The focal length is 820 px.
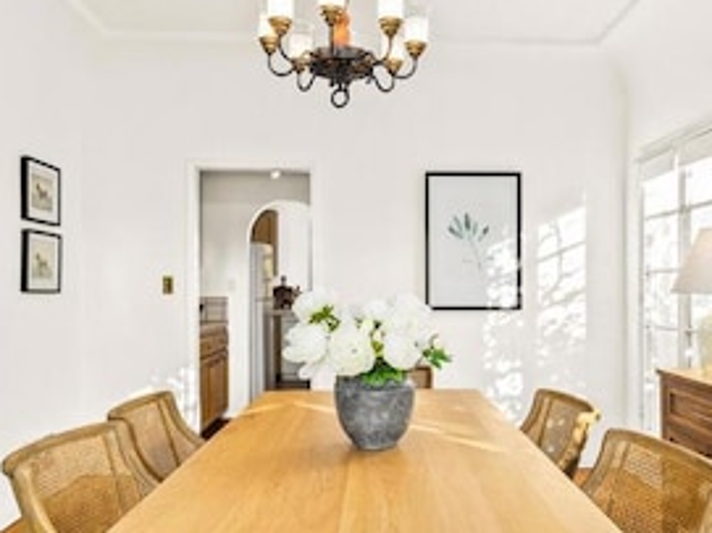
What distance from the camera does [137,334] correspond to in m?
5.46

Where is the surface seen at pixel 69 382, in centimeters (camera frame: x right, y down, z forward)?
(-172, 72, 500)

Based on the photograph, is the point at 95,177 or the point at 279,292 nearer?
the point at 95,177

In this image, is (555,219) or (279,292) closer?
(555,219)

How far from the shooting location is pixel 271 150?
17.8 ft

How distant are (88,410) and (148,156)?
169cm

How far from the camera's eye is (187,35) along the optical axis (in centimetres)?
534

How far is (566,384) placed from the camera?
5.36 m

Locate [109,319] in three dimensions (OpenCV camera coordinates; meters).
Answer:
(-1.60, 0.36, 5.40)

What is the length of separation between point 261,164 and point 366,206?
731mm

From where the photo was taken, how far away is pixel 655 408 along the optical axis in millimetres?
4766

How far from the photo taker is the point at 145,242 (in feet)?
17.9

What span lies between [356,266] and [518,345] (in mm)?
1205

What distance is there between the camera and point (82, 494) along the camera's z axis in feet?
6.46

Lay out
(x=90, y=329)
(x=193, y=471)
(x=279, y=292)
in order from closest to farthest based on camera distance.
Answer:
1. (x=193, y=471)
2. (x=90, y=329)
3. (x=279, y=292)

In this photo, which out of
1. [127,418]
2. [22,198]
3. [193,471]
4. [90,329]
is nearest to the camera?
[193,471]

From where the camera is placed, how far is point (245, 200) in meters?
8.09

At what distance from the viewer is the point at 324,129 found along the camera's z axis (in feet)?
17.9

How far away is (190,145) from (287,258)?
6.52 metres

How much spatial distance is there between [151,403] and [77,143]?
9.39 feet

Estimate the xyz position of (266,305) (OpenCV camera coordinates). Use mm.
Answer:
(-1047, 499, 9781)

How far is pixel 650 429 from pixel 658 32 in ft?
7.67

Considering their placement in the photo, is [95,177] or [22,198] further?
[95,177]
